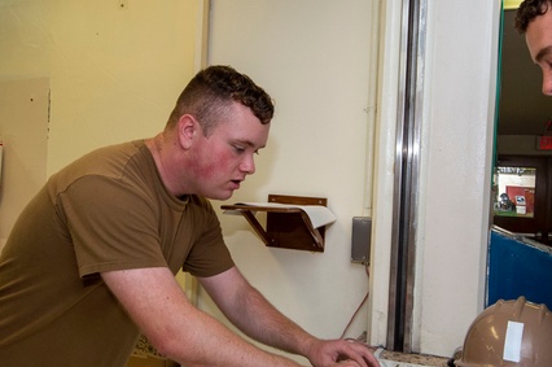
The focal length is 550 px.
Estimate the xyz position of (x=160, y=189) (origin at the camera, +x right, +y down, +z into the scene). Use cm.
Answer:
(-30, 2, 144)

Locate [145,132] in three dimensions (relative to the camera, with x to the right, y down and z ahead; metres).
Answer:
(-0.56, -0.22, 2.39)

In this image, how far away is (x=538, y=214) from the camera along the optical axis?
720 cm

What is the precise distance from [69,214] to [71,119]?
1.48 metres

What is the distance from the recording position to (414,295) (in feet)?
4.64

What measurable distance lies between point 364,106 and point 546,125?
6.11 metres

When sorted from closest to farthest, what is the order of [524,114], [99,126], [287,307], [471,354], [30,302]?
1. [471,354]
2. [30,302]
3. [287,307]
4. [99,126]
5. [524,114]

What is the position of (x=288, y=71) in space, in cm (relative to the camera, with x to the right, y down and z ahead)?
(4, -35, 174)

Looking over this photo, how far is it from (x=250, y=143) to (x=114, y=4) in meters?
1.43

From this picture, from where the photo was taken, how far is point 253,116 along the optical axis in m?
1.43

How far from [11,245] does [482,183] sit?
119 centimetres

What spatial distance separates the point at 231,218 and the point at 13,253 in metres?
0.69

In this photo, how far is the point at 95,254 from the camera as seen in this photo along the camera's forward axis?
1.16m

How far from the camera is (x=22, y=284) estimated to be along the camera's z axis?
4.47 feet

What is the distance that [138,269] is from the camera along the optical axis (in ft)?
3.76

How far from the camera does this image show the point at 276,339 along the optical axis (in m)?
1.53

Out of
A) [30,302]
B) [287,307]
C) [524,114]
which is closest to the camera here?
[30,302]

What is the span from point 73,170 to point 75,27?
58.7 inches

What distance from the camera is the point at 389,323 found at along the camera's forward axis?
4.73 ft

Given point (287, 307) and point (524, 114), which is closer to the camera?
point (287, 307)

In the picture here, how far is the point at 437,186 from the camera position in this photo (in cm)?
141

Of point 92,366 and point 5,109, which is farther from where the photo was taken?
point 5,109

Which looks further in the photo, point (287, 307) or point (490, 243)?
point (287, 307)
